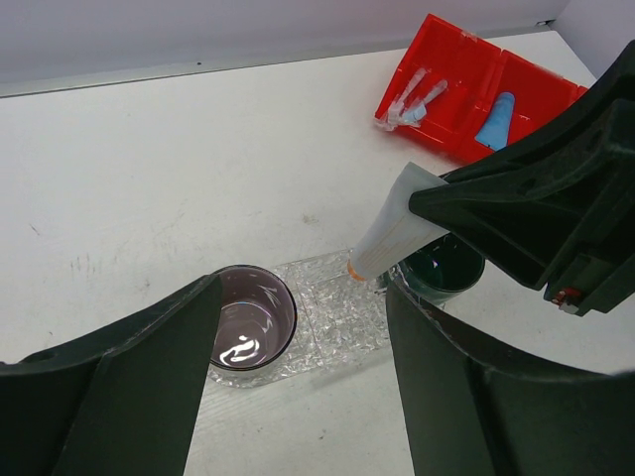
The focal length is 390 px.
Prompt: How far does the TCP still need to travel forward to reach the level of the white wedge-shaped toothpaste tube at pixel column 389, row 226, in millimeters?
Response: Roughly 86 millimeters.

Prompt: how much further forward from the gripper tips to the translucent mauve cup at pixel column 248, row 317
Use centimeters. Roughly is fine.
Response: Around 11 centimeters to go.

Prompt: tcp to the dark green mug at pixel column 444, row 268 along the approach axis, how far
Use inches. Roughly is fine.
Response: About 7 inches.

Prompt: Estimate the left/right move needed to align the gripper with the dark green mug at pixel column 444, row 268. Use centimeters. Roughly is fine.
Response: Just about 15 centimeters right.

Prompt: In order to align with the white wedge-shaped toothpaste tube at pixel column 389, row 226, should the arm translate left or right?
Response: Hmm, right.

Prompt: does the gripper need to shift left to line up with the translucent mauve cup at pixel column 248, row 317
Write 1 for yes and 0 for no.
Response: 1

